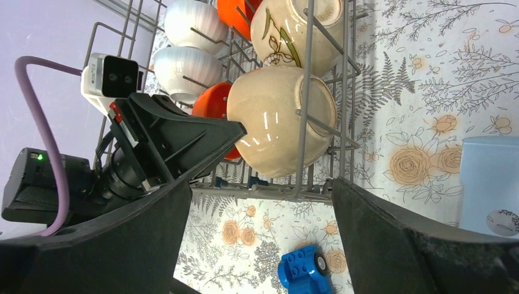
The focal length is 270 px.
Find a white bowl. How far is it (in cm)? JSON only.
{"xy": [190, 13], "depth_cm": 43.6}
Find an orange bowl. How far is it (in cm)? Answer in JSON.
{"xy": [231, 18], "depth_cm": 41.0}
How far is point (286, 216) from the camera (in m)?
0.381
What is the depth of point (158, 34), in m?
0.828
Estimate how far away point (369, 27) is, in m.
0.359
